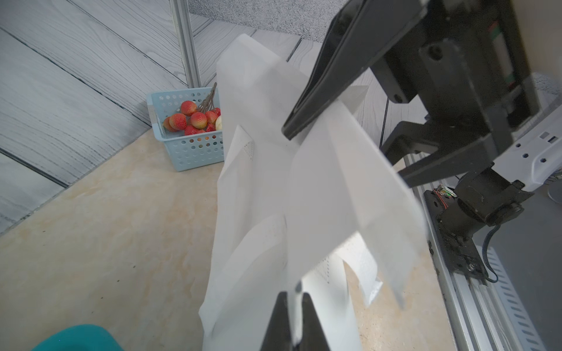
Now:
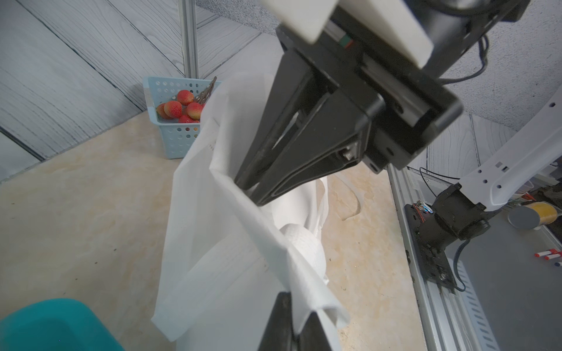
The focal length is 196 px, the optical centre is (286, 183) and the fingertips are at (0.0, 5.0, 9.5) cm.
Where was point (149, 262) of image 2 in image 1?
[166, 276]
